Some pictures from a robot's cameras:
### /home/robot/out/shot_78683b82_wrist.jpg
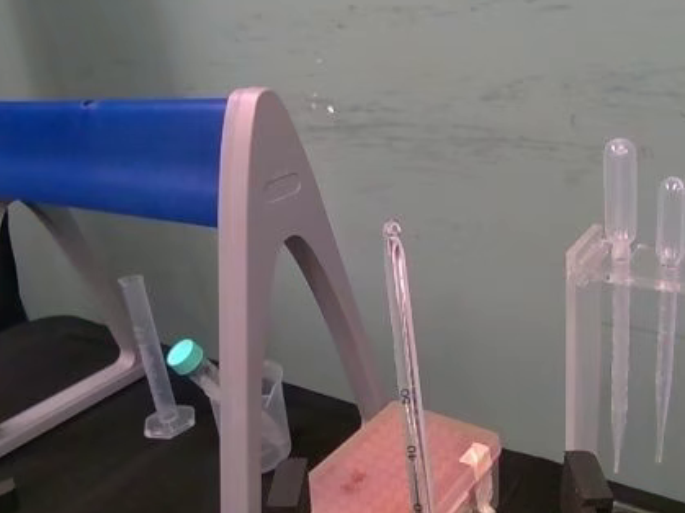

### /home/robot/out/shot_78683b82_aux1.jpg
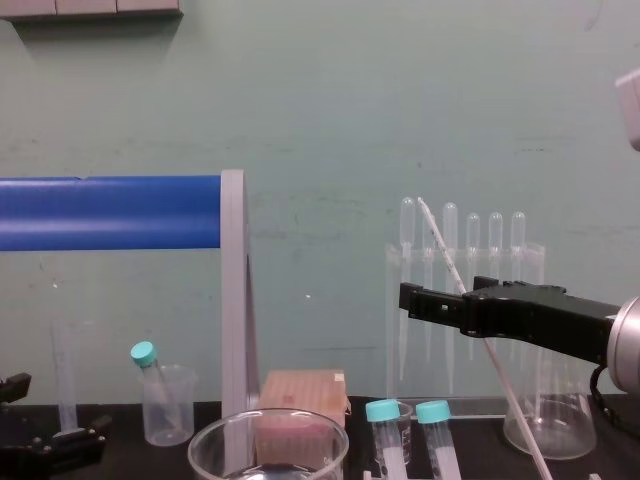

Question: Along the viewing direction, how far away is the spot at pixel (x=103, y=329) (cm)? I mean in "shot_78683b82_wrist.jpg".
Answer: 75

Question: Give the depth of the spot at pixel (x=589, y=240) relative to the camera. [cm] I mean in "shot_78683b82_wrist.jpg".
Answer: 31

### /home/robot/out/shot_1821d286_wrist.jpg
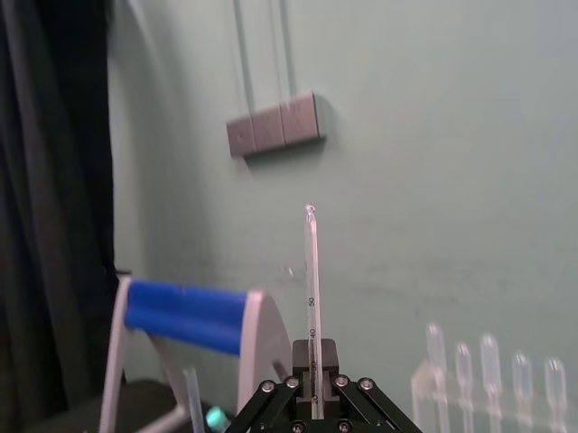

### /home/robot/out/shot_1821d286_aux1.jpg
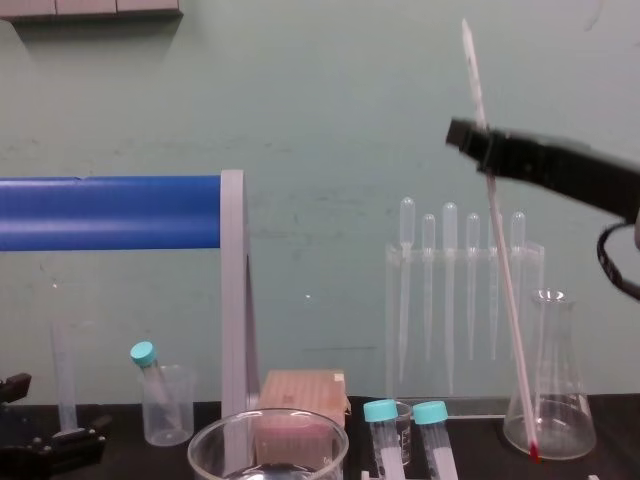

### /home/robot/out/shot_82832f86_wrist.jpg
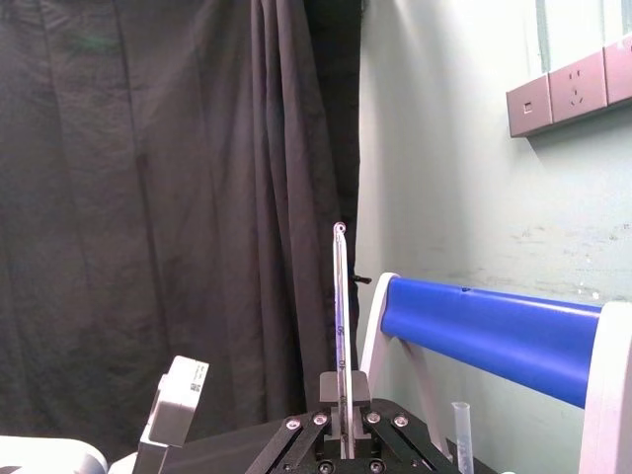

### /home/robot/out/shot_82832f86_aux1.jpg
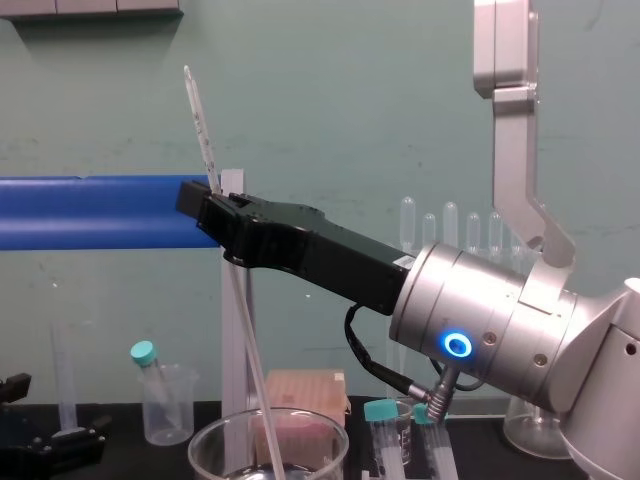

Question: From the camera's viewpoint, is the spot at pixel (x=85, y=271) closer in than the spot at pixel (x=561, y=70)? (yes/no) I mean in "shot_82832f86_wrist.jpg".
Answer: No

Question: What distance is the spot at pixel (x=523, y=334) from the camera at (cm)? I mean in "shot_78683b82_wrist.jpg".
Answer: 72

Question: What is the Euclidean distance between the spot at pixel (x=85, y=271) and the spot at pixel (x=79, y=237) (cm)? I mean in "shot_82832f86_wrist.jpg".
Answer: 9

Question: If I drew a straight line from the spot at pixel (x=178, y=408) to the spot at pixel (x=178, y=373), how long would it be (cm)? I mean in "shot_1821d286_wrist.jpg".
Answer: 8

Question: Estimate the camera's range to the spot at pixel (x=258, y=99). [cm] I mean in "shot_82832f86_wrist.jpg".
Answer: 101

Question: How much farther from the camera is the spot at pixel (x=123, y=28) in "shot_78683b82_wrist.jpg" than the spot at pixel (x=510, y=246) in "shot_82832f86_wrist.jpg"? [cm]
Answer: 18

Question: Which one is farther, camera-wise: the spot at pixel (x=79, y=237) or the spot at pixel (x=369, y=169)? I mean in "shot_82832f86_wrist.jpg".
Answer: spot at pixel (x=369, y=169)

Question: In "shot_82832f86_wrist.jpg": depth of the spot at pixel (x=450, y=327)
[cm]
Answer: 39

